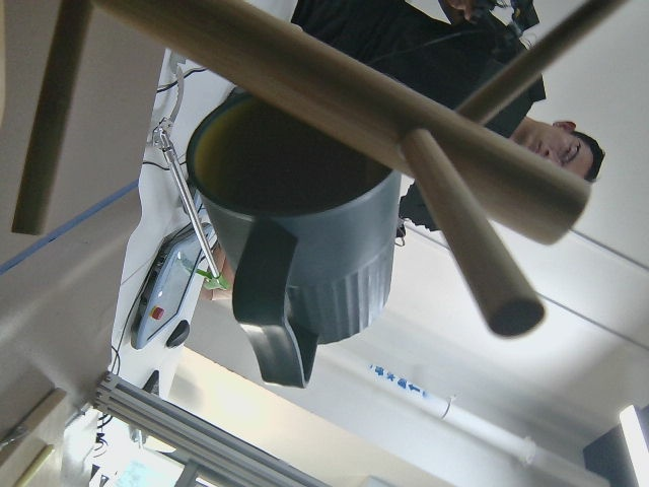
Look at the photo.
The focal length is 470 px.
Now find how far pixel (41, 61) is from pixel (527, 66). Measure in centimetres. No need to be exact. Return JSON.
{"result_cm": 31}

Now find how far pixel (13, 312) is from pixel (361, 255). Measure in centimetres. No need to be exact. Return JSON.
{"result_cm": 39}

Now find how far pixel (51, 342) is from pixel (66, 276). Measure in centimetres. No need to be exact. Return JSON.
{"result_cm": 9}

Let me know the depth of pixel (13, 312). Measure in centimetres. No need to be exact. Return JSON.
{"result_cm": 42}

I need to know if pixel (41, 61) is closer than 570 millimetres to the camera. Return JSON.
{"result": true}

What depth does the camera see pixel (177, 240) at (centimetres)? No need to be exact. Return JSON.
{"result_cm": 106}

